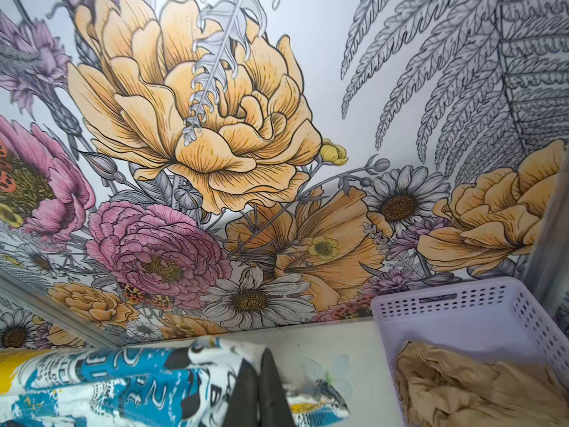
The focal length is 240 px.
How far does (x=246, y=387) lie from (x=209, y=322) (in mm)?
705

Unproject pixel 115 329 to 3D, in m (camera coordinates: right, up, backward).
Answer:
(-0.599, -0.384, -0.764)

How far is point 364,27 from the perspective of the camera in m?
0.27

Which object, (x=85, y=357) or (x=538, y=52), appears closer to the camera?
(x=85, y=357)

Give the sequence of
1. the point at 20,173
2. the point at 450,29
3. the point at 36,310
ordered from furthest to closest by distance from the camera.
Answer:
the point at 36,310
the point at 20,173
the point at 450,29

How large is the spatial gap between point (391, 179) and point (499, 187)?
150mm

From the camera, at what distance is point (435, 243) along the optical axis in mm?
458

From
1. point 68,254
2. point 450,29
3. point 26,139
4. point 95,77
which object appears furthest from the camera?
point 68,254

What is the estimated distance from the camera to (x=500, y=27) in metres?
0.28

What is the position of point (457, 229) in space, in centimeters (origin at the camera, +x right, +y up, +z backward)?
(28.6, -2.7, -43.7)

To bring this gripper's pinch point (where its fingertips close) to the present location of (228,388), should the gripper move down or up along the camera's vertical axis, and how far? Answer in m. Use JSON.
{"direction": "down", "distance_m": 0.023}

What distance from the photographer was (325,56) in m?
0.29

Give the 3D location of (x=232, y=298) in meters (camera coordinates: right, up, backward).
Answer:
(-0.138, -0.209, -0.602)

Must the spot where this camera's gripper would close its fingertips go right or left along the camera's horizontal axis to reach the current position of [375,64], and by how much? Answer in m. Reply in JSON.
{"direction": "right", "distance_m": 0.113}

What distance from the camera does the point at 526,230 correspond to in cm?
43.4

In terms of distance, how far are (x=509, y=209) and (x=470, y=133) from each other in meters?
0.15

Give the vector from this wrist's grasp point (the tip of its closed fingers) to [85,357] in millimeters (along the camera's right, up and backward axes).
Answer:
(-117, -32, -46)

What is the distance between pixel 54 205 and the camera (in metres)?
0.43

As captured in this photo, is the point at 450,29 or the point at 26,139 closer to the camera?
the point at 450,29

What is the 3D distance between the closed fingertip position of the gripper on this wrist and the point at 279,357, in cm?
58.6

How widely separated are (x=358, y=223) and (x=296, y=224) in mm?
107

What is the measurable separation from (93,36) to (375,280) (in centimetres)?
59.8

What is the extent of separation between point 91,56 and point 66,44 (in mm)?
31

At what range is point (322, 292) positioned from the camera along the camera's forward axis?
0.56 metres

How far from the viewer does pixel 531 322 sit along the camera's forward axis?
460 millimetres

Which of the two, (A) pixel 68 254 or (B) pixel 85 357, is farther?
(A) pixel 68 254

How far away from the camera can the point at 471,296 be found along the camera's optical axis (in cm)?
51.3
